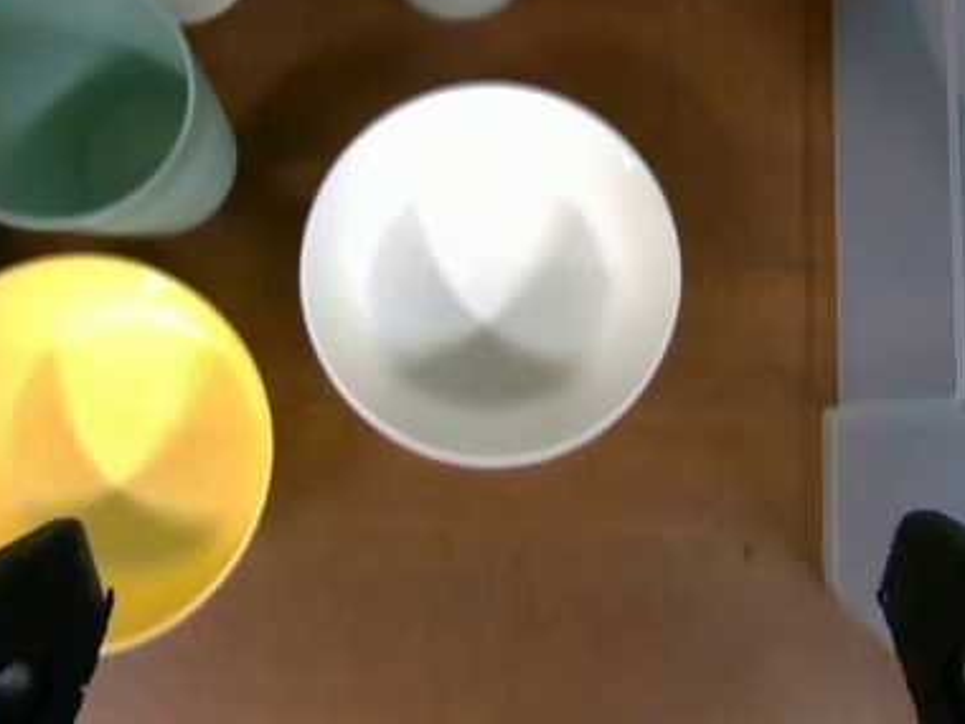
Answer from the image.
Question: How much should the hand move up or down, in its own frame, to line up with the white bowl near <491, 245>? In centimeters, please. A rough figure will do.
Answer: The gripper's vertical error to the white bowl near <491, 245>, expressed in its own frame, is 5 cm down.

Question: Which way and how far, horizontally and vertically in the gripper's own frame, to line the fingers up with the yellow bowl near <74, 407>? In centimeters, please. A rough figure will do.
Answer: In the gripper's own frame, pointing the fingers straight at the yellow bowl near <74, 407> calls for a shift of 15 cm to the left and 10 cm down.

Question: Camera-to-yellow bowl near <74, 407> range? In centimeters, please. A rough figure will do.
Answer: The depth of the yellow bowl near <74, 407> is 29 cm.

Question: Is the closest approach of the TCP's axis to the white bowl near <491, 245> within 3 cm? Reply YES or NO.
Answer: NO

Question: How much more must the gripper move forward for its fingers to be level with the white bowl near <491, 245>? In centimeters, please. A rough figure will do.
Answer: Moving straight along its axis, the tool tip reaches the level of the white bowl near <491, 245> after 21 cm.

